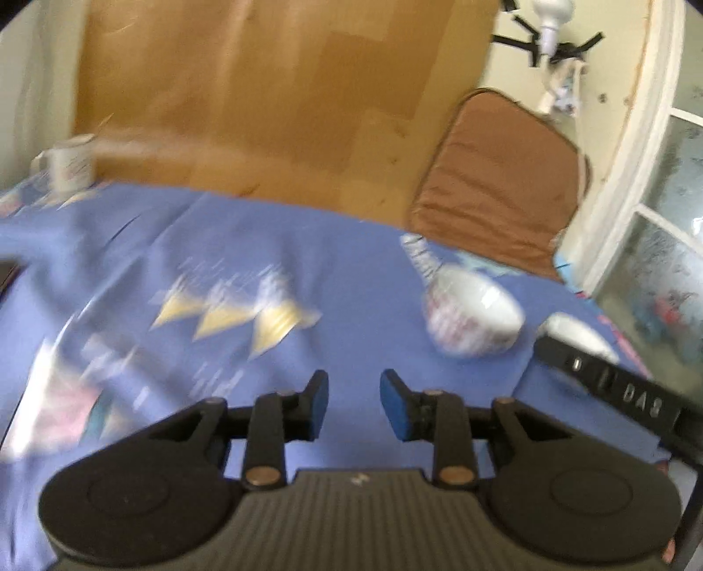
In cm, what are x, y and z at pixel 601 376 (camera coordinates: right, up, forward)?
(11.3, -3.5, 12.0)

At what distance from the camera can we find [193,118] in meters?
0.453

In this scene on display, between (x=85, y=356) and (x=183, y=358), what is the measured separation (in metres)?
0.074

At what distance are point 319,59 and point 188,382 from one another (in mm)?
509

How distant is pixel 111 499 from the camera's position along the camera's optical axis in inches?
1.60

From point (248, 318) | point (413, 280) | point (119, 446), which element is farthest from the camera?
point (413, 280)

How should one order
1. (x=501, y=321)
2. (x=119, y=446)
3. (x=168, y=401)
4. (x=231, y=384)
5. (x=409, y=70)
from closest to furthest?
(x=119, y=446) → (x=168, y=401) → (x=231, y=384) → (x=501, y=321) → (x=409, y=70)

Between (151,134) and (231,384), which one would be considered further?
(151,134)

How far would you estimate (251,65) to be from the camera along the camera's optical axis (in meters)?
0.416

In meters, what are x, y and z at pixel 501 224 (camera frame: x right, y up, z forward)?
(0.290, 0.158, 0.615)

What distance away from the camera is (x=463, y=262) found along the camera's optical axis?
1.641 feet

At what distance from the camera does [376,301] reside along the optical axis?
32.8 cm

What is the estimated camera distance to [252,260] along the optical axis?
1.057 ft

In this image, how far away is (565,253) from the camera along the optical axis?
0.689m

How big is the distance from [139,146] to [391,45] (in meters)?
0.480

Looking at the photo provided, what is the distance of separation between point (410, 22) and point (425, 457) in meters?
0.598

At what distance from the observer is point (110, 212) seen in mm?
328

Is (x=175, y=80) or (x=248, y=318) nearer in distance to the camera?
(x=248, y=318)

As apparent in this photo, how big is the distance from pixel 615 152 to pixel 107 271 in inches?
37.91

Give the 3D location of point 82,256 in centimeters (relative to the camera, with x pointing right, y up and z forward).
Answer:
(-27.7, 4.5, 23.8)

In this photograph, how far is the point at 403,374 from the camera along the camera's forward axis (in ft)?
0.824

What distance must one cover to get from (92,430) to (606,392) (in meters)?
0.268

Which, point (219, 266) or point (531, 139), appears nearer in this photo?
point (219, 266)
